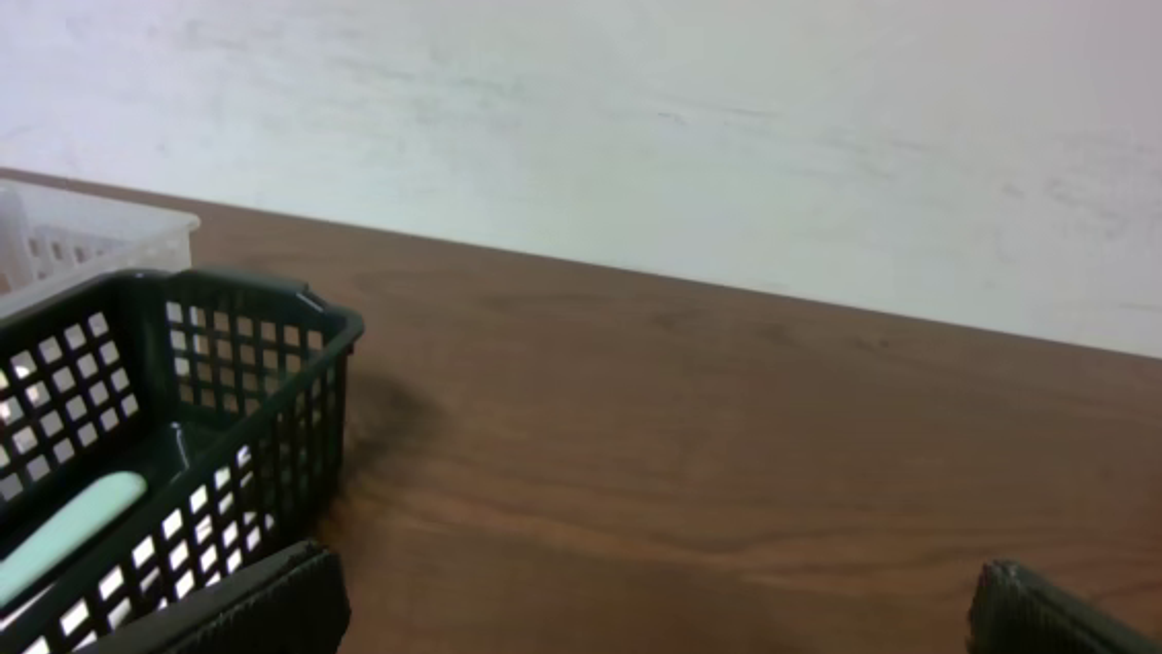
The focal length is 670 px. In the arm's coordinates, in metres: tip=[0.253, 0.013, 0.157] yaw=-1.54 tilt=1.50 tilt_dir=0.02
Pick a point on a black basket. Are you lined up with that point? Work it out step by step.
Black basket: at (227, 346)
Going straight down, the gripper lands: below the picture
Gap right in the picture ~ -0.214 m
Gap up in the picture ~ 0.238 m
Picture right, in the arm's axes = (cos(yaw), sin(yaw)) = (cos(-1.54), sin(-1.54)) = (0.031, -1.000)
Picture up, in the arm's axes = (-sin(yaw), cos(yaw)) = (1.000, 0.031)
Move = gap right * picture right + gap up * picture up = -0.214 * (0.031, -1.000) + 0.238 * (1.000, 0.031) = (0.231, 0.221) m
Goal = tip + move = (0.253, 0.013) + (0.231, 0.221) = (0.484, 0.234) m
Distance to move = sqrt(0.231**2 + 0.221**2) = 0.320 m
Lined up (within 0.02 m)? 0.320 >= 0.02, so no
